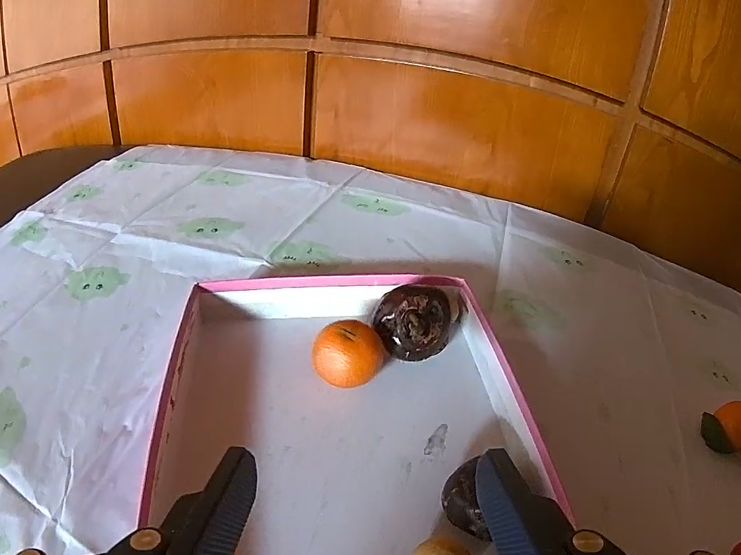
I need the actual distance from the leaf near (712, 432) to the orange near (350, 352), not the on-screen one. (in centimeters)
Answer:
As the crow flies, the leaf near (712, 432) to the orange near (350, 352) is 27.4 cm.
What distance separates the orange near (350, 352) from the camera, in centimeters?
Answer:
The z-distance from the camera to the orange near (350, 352) is 23.1 cm.
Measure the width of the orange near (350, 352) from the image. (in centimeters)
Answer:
To grasp the orange near (350, 352), the gripper must open about 3.9 cm.
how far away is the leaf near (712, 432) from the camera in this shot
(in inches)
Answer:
The distance from the camera to the leaf near (712, 432) is 9.4 in.
